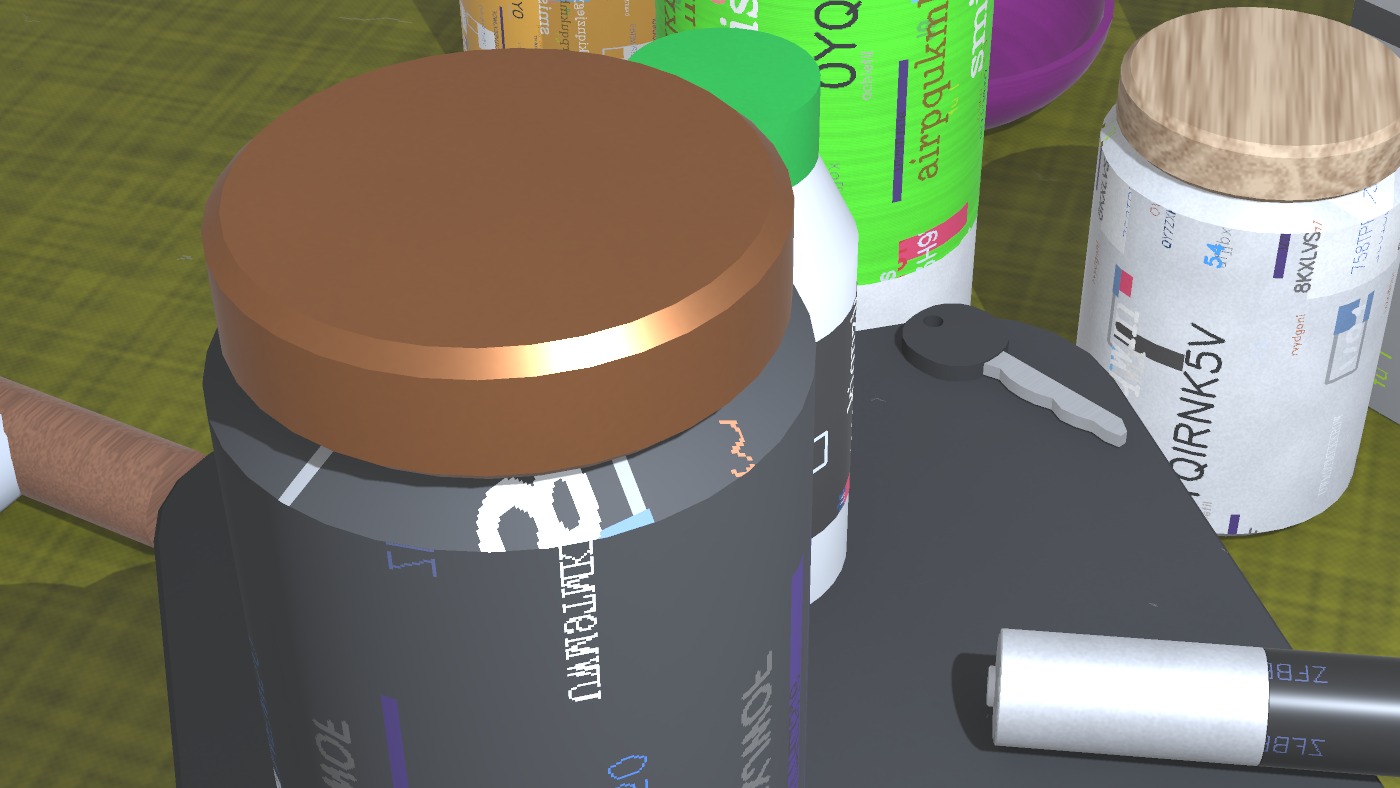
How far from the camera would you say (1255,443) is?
0.54 meters

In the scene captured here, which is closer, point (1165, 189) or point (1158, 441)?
point (1165, 189)

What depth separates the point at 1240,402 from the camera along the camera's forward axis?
532mm

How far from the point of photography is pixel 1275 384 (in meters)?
0.53

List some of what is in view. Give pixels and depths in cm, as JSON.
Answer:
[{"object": "jar", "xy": [1248, 253], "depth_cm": 50.7}, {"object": "key", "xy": [984, 352], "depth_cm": 42.8}]

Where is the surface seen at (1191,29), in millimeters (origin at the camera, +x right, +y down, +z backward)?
(118, -88, -536)

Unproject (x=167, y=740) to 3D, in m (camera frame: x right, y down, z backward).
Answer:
(-0.123, 0.080, -0.514)

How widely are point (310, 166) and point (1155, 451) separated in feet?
0.75

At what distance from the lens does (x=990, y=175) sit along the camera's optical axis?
0.70 m

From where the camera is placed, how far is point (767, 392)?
0.22 meters

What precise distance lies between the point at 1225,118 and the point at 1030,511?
0.15 meters

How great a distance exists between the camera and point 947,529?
1.291ft

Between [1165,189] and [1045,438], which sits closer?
[1045,438]

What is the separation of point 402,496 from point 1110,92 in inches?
22.42

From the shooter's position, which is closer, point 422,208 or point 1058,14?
point 422,208

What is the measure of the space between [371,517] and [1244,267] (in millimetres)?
342

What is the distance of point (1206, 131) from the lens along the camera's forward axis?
49.9 cm

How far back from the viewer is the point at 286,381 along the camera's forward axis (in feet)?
0.67
